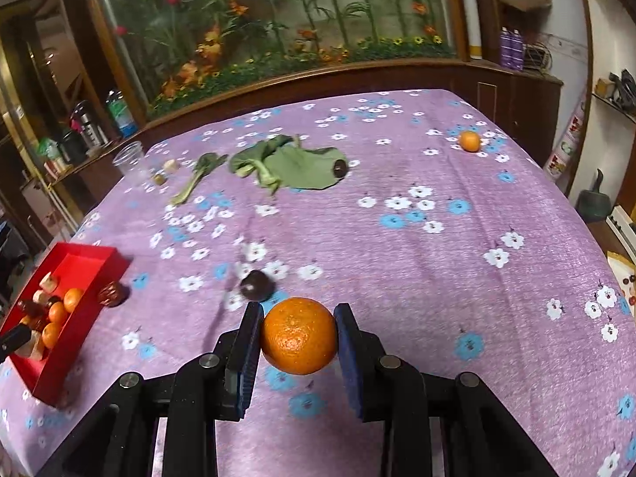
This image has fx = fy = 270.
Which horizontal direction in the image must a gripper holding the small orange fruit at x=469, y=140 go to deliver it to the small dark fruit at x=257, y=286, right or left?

Left

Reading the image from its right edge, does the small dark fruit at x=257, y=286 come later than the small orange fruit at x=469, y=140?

Yes

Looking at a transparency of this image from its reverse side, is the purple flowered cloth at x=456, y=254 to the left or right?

Left

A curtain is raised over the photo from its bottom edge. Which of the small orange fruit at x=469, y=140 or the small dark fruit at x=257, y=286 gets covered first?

The small dark fruit

